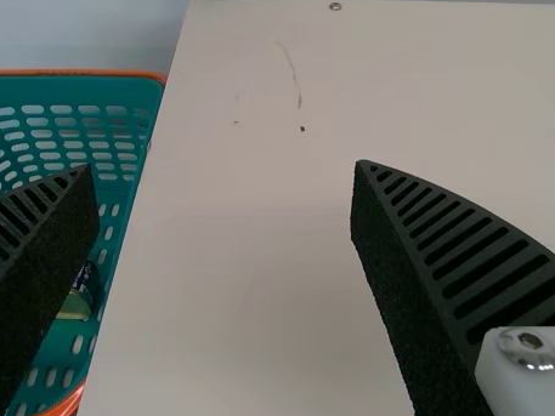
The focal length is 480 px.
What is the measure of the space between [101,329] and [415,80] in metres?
0.347

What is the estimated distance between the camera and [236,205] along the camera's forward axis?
355mm

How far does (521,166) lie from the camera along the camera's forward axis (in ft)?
1.271

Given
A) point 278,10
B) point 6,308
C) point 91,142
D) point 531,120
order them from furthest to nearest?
1. point 91,142
2. point 278,10
3. point 531,120
4. point 6,308

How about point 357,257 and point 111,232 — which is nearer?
point 357,257

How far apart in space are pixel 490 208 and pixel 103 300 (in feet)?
1.353

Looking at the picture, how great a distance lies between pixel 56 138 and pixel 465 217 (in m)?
0.563

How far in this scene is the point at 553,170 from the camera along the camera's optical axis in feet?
1.266

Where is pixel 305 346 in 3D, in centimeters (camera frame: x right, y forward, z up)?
(1.7, 29.4, -8.3)

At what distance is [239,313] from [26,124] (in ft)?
1.325

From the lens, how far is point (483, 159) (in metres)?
0.391

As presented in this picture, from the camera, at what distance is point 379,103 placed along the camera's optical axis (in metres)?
0.428

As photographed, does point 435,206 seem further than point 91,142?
No

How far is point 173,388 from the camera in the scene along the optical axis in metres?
0.276

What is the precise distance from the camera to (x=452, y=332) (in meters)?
0.080

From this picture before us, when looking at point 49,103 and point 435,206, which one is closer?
point 435,206

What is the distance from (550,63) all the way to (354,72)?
19.9cm

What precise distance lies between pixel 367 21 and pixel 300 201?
0.265 metres

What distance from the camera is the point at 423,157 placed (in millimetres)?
389

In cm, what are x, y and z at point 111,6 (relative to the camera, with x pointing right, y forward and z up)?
(-22.2, 60.0, 26.8)

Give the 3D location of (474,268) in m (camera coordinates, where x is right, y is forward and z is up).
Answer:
(0.036, 0.090, -0.011)

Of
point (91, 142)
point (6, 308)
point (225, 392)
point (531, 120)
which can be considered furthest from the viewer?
point (91, 142)

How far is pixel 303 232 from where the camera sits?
0.343 meters
